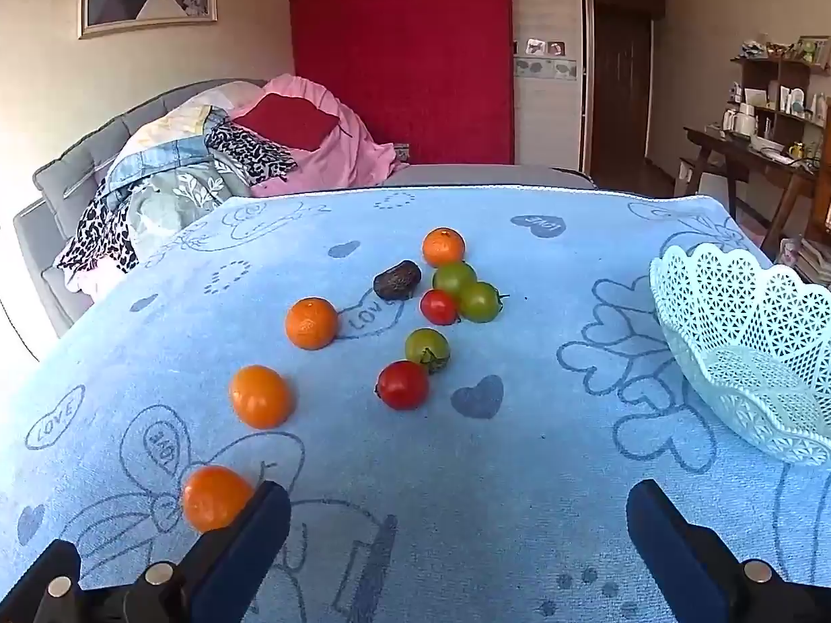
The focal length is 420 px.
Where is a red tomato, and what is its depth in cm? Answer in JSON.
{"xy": [401, 387], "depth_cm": 23.5}
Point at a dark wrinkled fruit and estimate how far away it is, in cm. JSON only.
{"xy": [393, 284], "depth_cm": 32.2}
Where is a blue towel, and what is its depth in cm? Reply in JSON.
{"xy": [461, 618], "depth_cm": 15.4}
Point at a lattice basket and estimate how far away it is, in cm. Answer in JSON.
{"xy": [797, 375], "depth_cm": 24.0}
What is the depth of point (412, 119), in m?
2.74
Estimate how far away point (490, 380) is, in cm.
26.2
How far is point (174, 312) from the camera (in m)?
0.34
